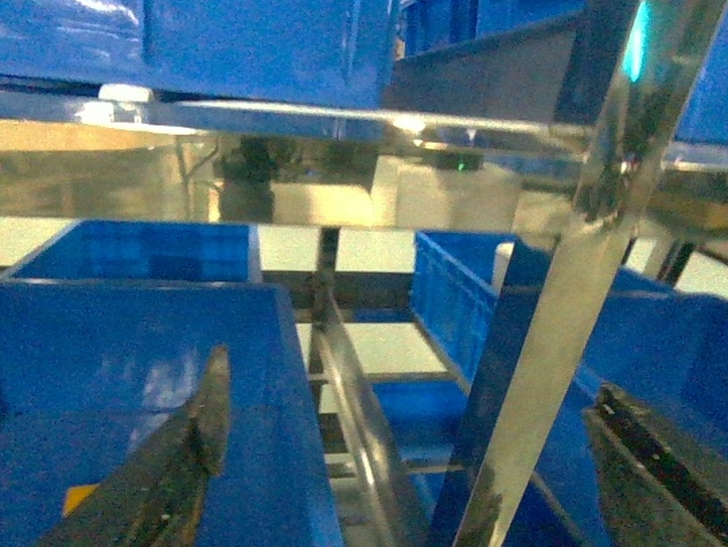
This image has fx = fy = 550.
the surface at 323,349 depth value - 90.1 cm.
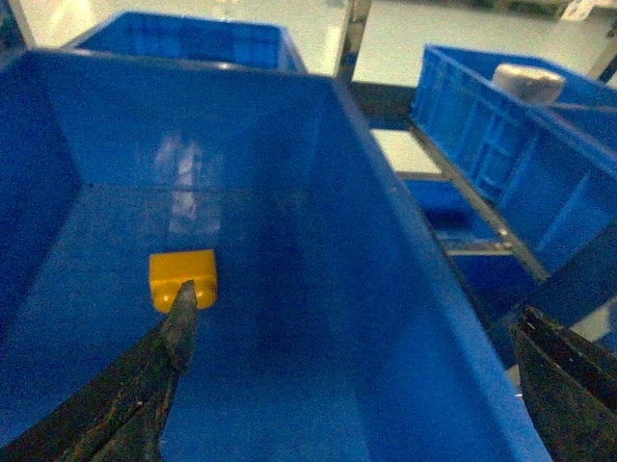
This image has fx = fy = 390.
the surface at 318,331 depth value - 39.1 cm.
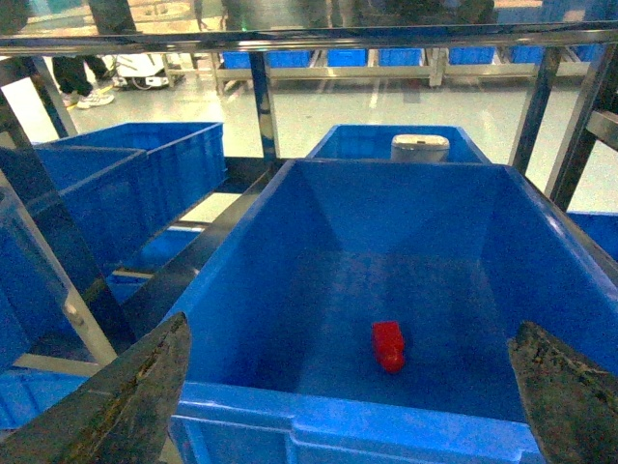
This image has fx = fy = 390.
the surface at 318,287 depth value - 61.1 cm.
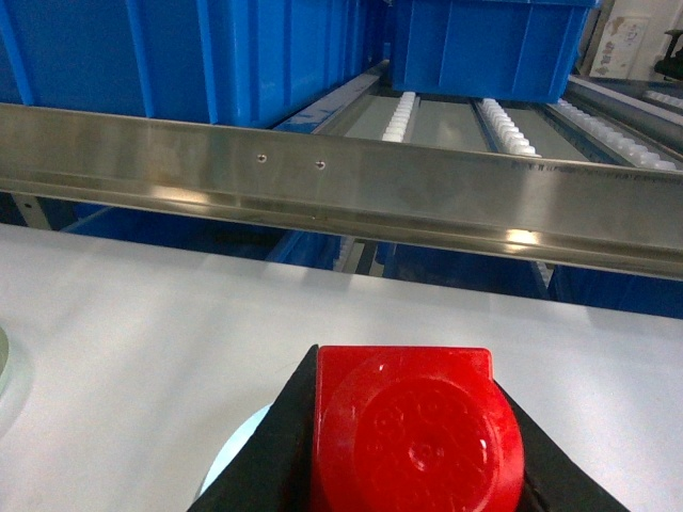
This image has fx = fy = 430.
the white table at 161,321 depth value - 44.4 cm.
